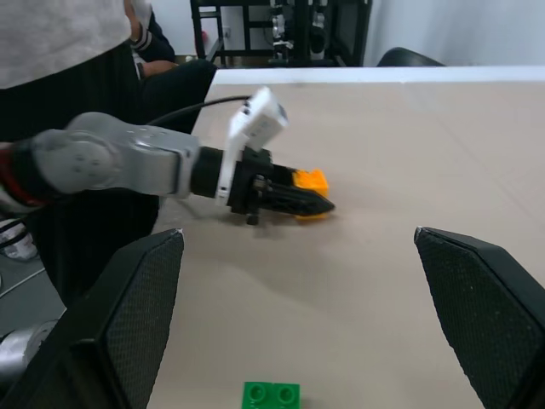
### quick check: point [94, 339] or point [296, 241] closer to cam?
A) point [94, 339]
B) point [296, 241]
A) point [94, 339]

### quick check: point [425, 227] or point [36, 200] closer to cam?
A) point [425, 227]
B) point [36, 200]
A) point [425, 227]

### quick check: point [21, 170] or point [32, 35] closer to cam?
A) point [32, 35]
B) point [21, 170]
B) point [21, 170]

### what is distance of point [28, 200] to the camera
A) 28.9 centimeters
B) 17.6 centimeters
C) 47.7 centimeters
A) 28.9 centimeters

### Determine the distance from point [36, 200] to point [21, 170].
2.9 centimeters

